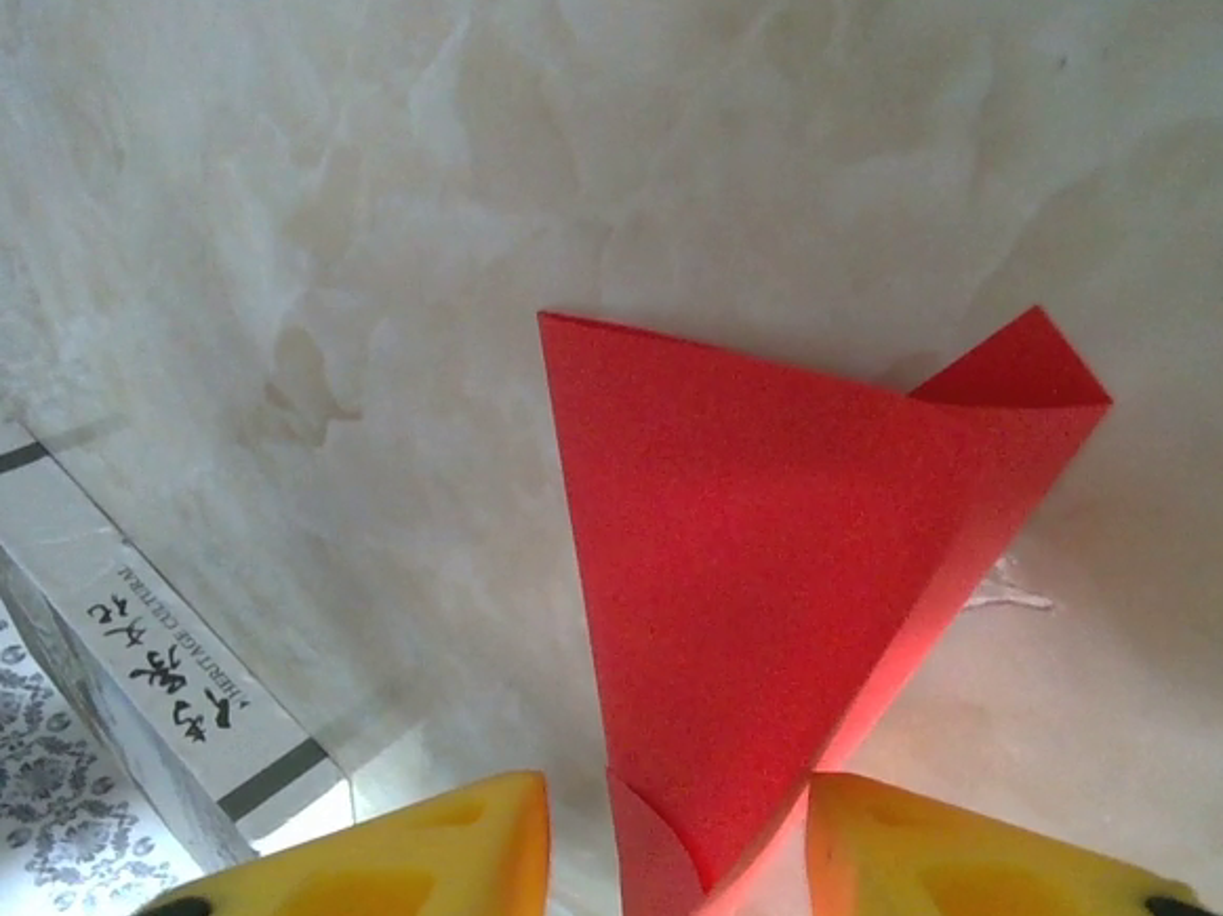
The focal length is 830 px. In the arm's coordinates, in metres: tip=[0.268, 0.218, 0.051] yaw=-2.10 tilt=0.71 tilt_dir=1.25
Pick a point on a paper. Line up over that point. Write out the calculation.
Paper: pixel (758, 556)
Going straight down, the gripper lands at: (829, 654)
Gap right in the image ≈ -0.014 m
Gap up in the image ≈ 0.009 m
Image right, in the arm's axes = (cos(yaw), sin(yaw)) = (cos(-2.10), sin(-2.10)) = (-0.505, -0.863)
Image up, in the arm's axes = (-sin(yaw), cos(yaw)) = (0.863, -0.505)
Move = gap right × image right + gap up × image up = -0.014 × (-0.505, -0.863) + 0.009 × (0.863, -0.505) = (0.015, 0.008) m
Goal = tip + move = (0.268, 0.218) + (0.015, 0.008) = (0.283, 0.226) m
Length of the move = √(0.015² + 0.008²) = 0.017 m
Already lined up (within 0.02 m)? 0.017 < 0.02, so yes
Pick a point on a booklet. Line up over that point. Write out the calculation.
Booklet: pixel (148, 683)
Going straight down, the gripper lands at: (829, 654)
Gap right in the image ≈ -0.280 m
Gap up in the image ≈ -0.166 m
Image right, in the arm's axes = (cos(yaw), sin(yaw)) = (cos(-2.10), sin(-2.10)) = (-0.505, -0.863)
Image up, in the arm's axes = (-sin(yaw), cos(yaw)) = (0.863, -0.505)
Move = gap right × image right + gap up × image up = -0.280 × (-0.505, -0.863) + (-0.166) × (0.863, -0.505) = (-0.002, 0.325) m
Goal = tip + move = (0.268, 0.218) + (-0.002, 0.325) = (0.266, 0.543) m
Length of the move = √((-0.002)² + 0.325²) = 0.325 m
Already lined up (within 0.02 m)? 0.325 ≥ 0.02, so no
